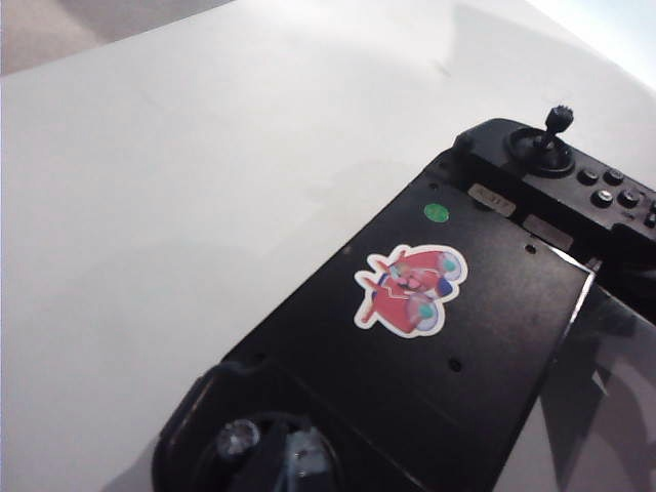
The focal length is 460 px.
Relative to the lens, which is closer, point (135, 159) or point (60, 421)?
point (60, 421)

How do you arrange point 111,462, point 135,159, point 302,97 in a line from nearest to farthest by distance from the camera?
point 111,462
point 135,159
point 302,97

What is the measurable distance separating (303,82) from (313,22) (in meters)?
0.060

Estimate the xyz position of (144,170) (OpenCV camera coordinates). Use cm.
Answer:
(-8.1, -3.2, 19.7)

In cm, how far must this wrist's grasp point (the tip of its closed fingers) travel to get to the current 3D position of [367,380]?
4.9

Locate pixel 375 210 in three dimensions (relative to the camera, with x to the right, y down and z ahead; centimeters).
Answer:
(1.8, -1.7, 22.0)

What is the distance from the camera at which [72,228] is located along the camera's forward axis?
175 millimetres

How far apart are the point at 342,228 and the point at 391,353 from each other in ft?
0.249

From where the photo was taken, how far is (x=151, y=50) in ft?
0.782

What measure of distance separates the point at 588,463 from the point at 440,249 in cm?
9.9

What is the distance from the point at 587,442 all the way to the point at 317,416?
121mm

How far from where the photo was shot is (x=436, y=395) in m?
0.143

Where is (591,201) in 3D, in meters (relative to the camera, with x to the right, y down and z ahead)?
(0.105, -0.019, 0.193)

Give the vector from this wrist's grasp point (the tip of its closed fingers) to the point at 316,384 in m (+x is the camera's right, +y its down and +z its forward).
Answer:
(0.003, 0.002, 0.039)

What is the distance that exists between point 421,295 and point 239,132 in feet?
0.398

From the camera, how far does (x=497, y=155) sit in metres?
0.204

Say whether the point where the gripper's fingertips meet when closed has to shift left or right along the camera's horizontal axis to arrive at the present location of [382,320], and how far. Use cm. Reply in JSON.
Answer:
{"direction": "right", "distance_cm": 2.5}

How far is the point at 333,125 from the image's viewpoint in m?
0.245

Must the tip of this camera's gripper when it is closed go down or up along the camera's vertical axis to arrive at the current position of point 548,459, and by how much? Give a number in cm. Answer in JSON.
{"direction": "down", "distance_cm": 4.1}

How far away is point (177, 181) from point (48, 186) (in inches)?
1.87

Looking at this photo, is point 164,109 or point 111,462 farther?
point 164,109

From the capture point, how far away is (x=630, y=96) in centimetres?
34.9

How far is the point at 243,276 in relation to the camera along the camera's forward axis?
0.183m

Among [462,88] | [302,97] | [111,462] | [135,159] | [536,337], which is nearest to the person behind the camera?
[111,462]

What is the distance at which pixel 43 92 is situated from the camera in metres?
0.205

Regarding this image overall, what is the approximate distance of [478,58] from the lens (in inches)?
12.60

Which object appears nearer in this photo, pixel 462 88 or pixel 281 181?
pixel 281 181
